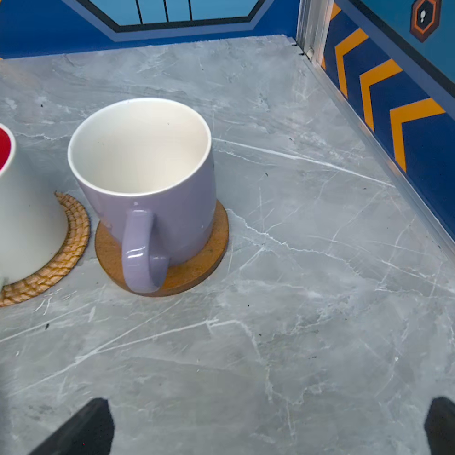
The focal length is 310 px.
- To grab the lavender cup at (141, 161), do I steer left or right?
- Left
- Based on the wrist camera, what up or down move of the end effector aligns it with the lavender cup at (141, 161)?
- 27 mm up
- what's the forward distance to the lavender cup at (141, 161) from the fingertips along the tool axis
- About 183 mm
